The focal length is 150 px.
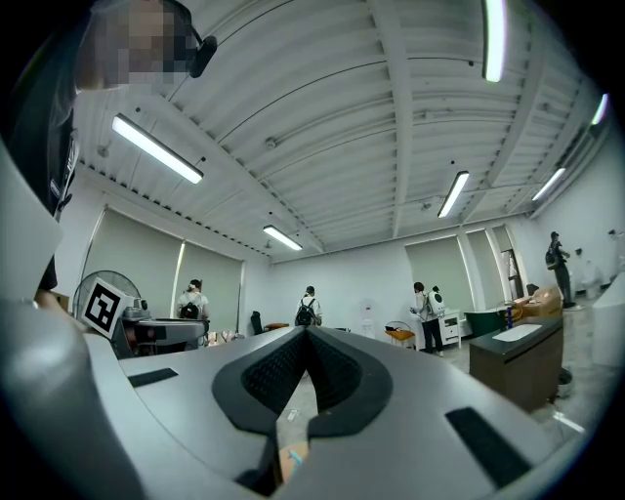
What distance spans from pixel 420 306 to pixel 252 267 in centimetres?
415.1

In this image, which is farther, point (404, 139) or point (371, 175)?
point (371, 175)

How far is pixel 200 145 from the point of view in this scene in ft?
3.64

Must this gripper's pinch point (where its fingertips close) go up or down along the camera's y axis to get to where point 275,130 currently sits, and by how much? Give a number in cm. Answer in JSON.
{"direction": "up", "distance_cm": 132.5}

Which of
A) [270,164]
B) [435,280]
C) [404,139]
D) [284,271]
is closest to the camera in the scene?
[404,139]

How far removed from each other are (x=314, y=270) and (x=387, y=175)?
116.79 inches

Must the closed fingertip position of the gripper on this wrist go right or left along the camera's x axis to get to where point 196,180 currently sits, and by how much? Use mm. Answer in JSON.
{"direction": "left", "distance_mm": 1231}

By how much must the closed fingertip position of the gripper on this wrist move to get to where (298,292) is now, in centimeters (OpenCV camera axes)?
(-28.9, 102.8, 402.2)

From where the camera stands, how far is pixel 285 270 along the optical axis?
4.53m

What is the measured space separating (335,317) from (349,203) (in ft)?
8.85

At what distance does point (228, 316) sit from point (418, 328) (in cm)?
424.0

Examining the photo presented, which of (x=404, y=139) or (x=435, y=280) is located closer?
(x=404, y=139)

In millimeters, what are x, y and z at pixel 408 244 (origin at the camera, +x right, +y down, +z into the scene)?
(2530, -253, 3322)

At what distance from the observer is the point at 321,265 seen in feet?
13.47

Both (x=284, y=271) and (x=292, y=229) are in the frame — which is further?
(x=284, y=271)

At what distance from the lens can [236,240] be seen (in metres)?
3.59

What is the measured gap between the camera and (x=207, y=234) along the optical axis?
9.618 ft

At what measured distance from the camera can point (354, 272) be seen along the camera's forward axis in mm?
3660

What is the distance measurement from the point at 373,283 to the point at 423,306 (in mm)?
1313

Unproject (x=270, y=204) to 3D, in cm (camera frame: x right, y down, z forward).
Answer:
(-56.7, -75.2, 211.8)

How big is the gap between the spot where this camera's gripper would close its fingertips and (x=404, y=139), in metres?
1.88

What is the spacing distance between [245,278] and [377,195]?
12.008 feet

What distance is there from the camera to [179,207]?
2.13 m

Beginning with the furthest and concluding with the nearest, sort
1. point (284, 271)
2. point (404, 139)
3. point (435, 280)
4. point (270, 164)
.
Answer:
point (284, 271) → point (435, 280) → point (270, 164) → point (404, 139)

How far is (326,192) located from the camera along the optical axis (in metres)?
2.16

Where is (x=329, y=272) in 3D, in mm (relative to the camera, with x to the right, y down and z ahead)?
(562, 497, 3936)

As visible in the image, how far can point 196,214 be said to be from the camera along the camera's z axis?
239.2 centimetres
